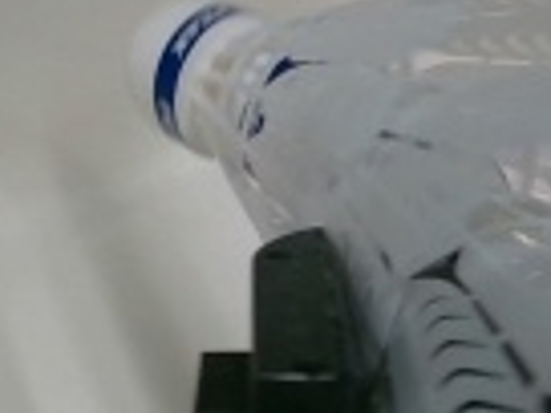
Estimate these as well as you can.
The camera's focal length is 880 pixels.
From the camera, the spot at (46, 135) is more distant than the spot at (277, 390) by 16.3 cm.
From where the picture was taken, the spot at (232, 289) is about 24.0 cm away.
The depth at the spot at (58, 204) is 24.9 cm.
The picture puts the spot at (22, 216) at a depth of 24.7 cm.
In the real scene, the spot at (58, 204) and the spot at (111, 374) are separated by 5.3 cm, point to point.
